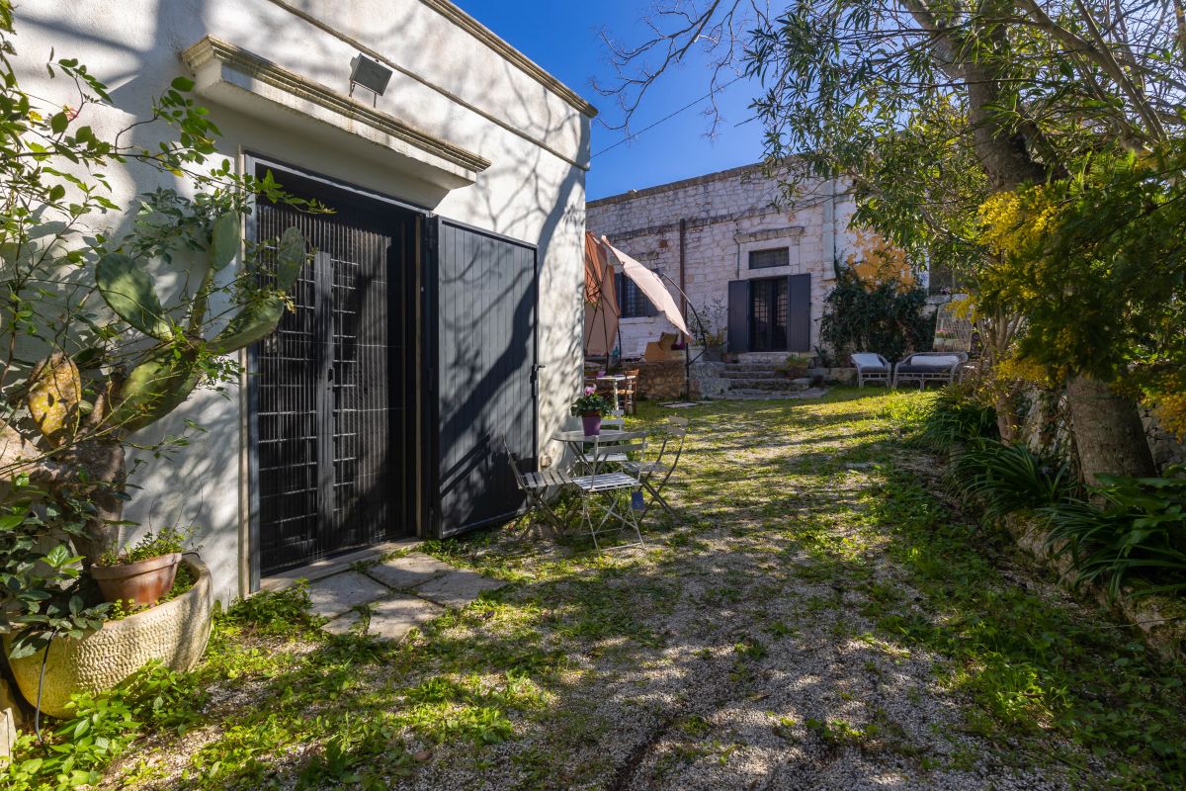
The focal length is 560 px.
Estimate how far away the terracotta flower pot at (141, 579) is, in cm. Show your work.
Opposite edges: (90, 571), (182, 556)
Physical size: about 35.2 cm
Size in pixels = sqrt((182 - 90)^2 + (571 - 556)^2) = 93 px
Distance from the camera = focal length * physical size / size in pixels = 560 * 35.2 / 93 = 212.0 cm
